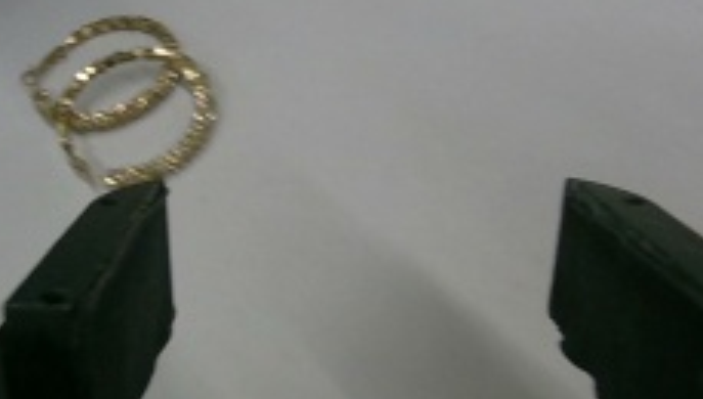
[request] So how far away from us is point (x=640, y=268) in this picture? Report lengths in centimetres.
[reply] I'd say 8.0 centimeters.
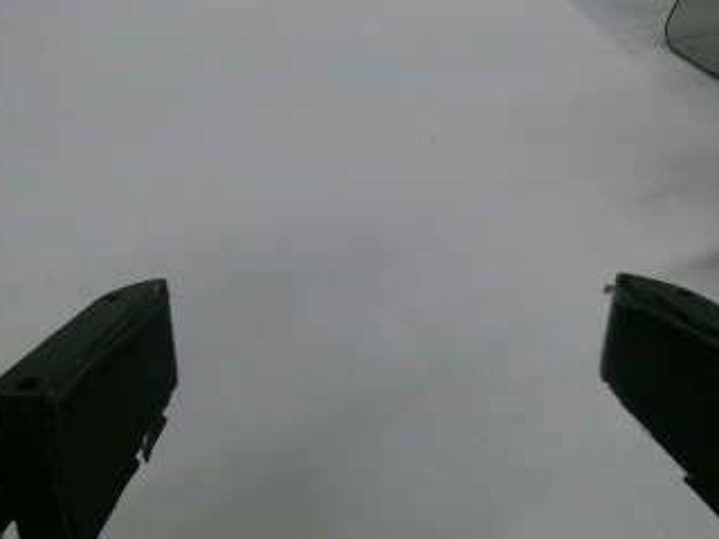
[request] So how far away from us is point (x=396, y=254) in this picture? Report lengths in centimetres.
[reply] I'd say 18.6 centimeters.
